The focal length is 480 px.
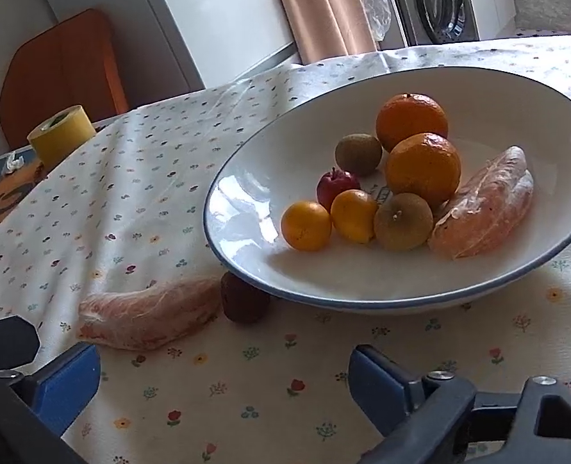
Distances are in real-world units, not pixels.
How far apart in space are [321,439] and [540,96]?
8.41 inches

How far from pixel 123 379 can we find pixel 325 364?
4.00 inches

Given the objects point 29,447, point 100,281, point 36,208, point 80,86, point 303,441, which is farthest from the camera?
point 80,86

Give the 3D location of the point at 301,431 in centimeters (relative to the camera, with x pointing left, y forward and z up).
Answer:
(-0.8, 17.1, -7.6)

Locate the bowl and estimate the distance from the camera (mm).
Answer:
[555,107], 224 mm

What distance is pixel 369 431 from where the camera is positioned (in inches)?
6.41

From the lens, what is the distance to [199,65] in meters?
1.00

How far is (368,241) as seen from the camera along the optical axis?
0.751 ft

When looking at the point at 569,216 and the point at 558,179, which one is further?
the point at 558,179

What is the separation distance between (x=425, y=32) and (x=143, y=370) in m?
1.73

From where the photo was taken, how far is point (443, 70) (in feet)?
0.95

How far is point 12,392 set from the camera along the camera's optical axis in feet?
0.26

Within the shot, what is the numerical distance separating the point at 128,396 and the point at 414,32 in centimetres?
167.3

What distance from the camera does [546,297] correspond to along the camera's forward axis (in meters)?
0.18

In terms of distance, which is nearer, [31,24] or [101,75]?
[101,75]

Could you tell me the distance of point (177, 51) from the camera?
987 mm

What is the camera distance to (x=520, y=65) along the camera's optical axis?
1.167 ft

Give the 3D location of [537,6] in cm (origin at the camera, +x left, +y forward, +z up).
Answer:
(-144.3, 218.1, 123.4)
